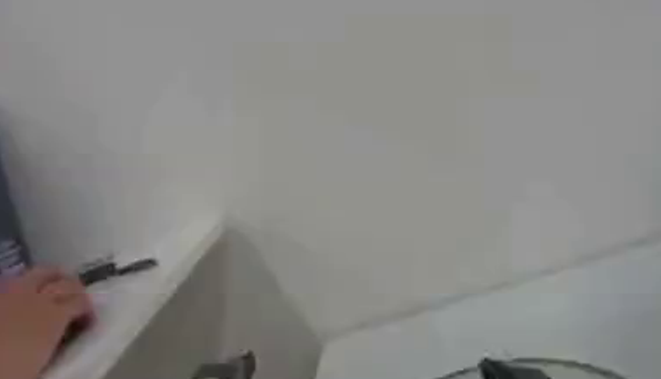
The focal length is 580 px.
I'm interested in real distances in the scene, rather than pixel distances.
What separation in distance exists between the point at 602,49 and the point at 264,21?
37.0cm

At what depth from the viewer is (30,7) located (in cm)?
71.1

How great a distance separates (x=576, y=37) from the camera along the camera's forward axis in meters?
0.621

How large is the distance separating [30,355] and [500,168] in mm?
508

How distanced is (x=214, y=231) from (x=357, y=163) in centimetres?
19.0

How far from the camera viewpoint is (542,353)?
1.796 feet

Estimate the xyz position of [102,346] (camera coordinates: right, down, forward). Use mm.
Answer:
(-177, 123, 445)

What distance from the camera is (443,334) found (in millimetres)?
654

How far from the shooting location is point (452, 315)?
0.688 m

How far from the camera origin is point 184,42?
69.1cm

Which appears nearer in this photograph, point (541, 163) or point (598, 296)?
point (598, 296)

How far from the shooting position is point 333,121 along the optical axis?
686mm

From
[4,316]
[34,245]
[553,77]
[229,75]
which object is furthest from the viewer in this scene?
[34,245]

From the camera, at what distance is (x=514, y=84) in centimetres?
64.3

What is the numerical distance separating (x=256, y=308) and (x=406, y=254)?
0.709 feet

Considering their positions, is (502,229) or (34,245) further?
(34,245)

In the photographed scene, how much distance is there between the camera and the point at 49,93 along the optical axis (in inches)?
28.98

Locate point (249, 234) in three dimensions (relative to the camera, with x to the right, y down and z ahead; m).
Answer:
(-0.103, 0.059, 0.741)

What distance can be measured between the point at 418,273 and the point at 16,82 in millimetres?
556

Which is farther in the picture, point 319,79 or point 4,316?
point 319,79

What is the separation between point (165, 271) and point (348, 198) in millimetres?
238

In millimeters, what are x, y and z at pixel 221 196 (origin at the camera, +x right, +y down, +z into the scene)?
(-137, 10, 734)

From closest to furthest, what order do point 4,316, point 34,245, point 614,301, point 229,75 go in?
point 4,316, point 614,301, point 229,75, point 34,245
